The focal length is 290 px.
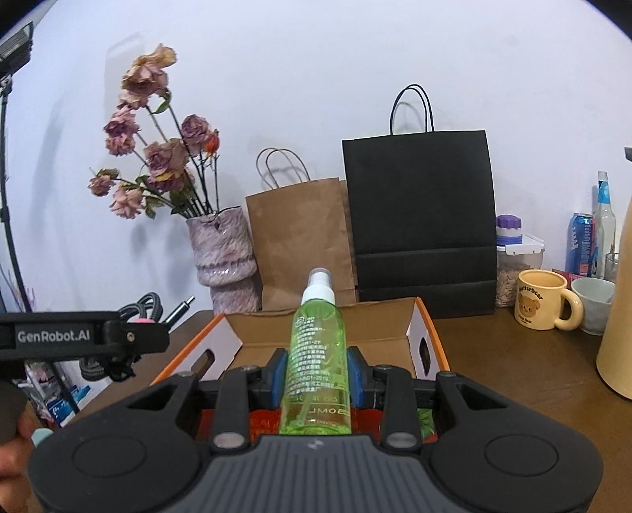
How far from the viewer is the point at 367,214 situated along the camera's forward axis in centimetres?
47.9

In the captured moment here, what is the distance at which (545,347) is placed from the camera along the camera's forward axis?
337 millimetres

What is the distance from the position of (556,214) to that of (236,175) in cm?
73.4

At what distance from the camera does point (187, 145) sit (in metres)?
0.43

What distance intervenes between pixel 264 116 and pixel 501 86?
1.709 ft

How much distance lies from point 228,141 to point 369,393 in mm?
654

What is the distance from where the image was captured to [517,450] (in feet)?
0.14

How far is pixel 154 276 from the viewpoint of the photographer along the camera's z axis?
0.78m

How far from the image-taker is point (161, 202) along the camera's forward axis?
0.53 metres

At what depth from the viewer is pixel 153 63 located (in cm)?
28.1

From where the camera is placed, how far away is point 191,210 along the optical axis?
1.770 ft

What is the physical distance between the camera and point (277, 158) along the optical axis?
58.3 cm

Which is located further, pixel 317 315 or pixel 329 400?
pixel 317 315

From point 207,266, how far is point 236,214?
4.74 inches

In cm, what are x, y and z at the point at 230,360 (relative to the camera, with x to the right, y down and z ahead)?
(-14.4, 12.5, 45.9)

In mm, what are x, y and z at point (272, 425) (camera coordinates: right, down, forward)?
(-44, 136, 260)

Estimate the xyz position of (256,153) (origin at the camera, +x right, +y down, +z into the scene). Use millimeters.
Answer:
(-133, -287, 589)

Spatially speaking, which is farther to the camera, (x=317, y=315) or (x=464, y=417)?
(x=317, y=315)

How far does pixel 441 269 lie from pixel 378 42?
1.591ft

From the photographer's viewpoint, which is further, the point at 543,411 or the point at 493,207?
the point at 493,207

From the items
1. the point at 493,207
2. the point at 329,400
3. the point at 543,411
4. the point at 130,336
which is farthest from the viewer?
the point at 493,207

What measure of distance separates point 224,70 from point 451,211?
0.59m

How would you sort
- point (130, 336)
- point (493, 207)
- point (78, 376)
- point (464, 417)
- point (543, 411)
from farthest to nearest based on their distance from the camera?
point (78, 376) > point (493, 207) > point (543, 411) > point (130, 336) > point (464, 417)
